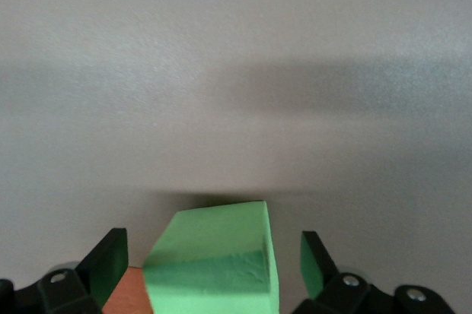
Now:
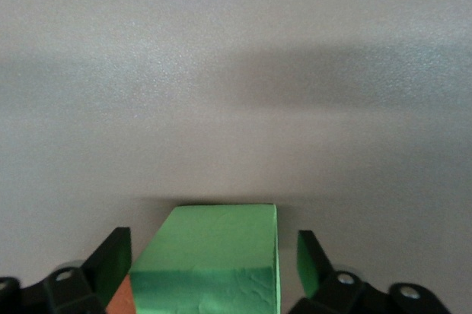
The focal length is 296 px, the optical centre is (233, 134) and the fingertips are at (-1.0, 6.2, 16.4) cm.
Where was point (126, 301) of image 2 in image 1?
[142, 291]
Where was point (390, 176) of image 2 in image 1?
[379, 180]
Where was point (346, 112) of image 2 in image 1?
[341, 123]
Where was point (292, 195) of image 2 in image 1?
[292, 196]
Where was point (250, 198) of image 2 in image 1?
[249, 195]
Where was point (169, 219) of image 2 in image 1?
[173, 219]
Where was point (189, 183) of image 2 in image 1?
[193, 181]
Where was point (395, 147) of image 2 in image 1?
[383, 155]
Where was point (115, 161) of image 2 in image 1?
[121, 160]
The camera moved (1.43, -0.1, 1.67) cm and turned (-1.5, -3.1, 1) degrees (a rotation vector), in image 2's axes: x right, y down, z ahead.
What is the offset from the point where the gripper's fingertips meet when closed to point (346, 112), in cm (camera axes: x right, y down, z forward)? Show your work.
Same point in image 1: (341, 123)
Lens distortion: small
Without the rotation = (341, 123) rotated by (1.5, 3.1, -1) degrees = (359, 113)
Parallax in x = 359 − 346 = 13 px
Pixels from centre = 359 − 233 = 126 px
Depth = (focal length × move right − pixels from centre × move ahead) / parallax = (296 × 1.43 − 126 × 1.67) / 13 = (423.28 − 210.42) / 13 = 212.86 / 13 = 16.4 cm
Right of the camera = (x − centre x) × depth / focal length = (346 − 233) × 16.4 / 296 = 6.3 cm
Down from the camera = (y − centre y) × depth / focal length = (112 − 134) × 16.4 / 296 = -1.2 cm
From the fingertips = (right, down, depth) − fingertips = (6.3, -1.2, 16.4) − (-1.0, 6.2, 16.4) = (7.3, -7.4, 0.0) cm
If I closed now, would that point be between the fingertips? no
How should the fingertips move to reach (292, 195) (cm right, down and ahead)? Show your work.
Same point in image 1: (292, 196)
Lens distortion: small
Without the rotation = (292, 196) rotated by (1.5, 3.1, -1) degrees = (310, 187)
Parallax in x = 310 − 292 = 18 px
Pixels from centre = 310 − 233 = 77 px
Depth = (focal length × move right − pixels from centre × move ahead) / parallax = (296 × 1.43 − 77 × 1.67) / 18 = (423.28 − 128.59) / 18 = 294.69 / 18 = 16.4 cm
Right of the camera = (x − centre x) × depth / focal length = (292 − 233) × 16.4 / 296 = 3.3 cm
Down from the camera = (y − centre y) × depth / focal length = (195 − 134) × 16.4 / 296 = 3.4 cm
From the fingertips = (right, down, depth) − fingertips = (3.3, 3.4, 16.4) − (-1.0, 6.2, 16.4) = (4.3, -2.8, 0.0) cm
If I closed now, would that point be between the fingertips? no
